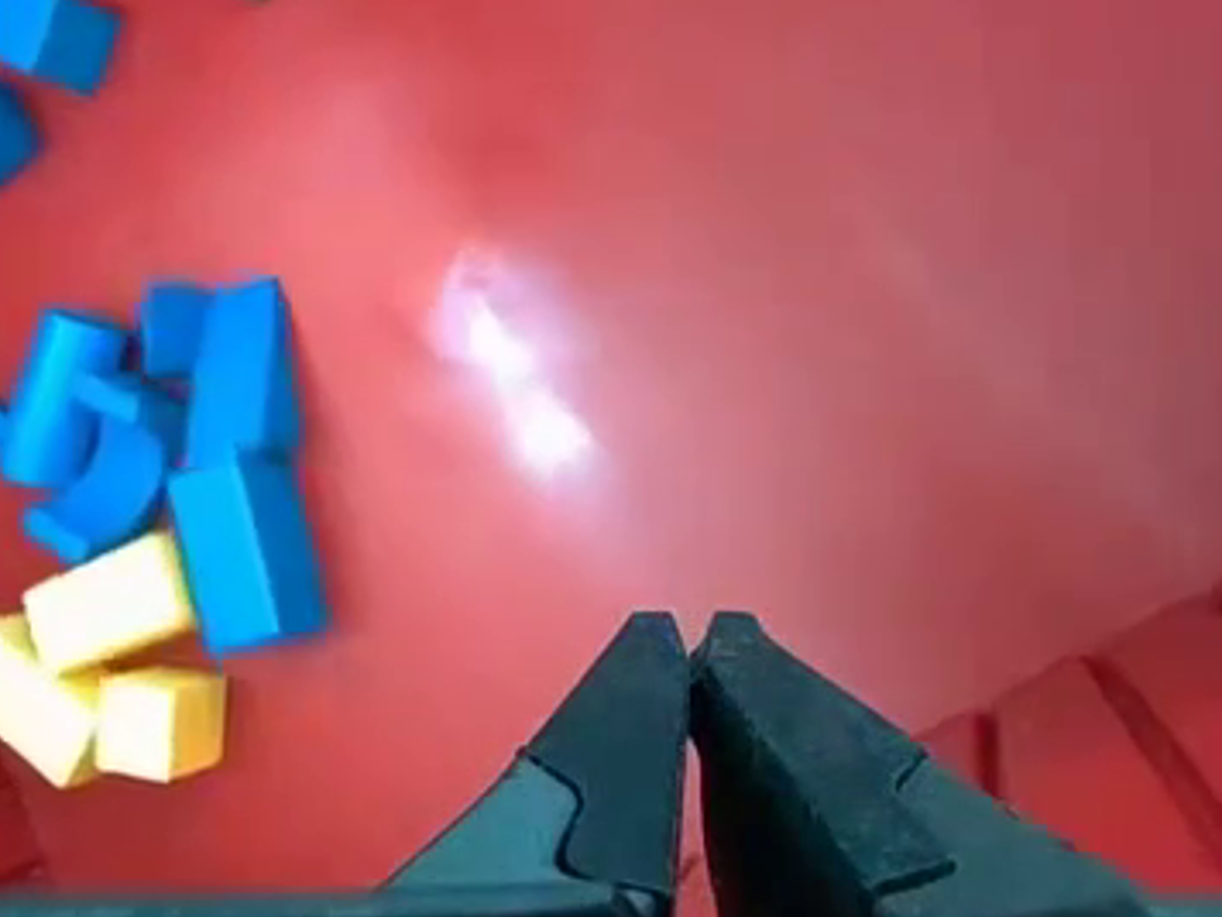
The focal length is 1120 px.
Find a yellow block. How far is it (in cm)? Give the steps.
Pixel: (108, 606)
Opposite edges: (93, 562), (126, 653)
Size in the image = sqrt((126 - 93)^2 + (653 - 562)^2) = 97 px
Physical size: about 2.4 cm
Depth = focal length * physical size / size in the image = 1120 * 2.4 / 97 = 27.7 cm
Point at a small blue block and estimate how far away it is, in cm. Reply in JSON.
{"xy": [46, 32], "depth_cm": 27.6}
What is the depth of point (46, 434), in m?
0.28
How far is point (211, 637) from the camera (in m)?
0.26
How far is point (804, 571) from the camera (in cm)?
24.4
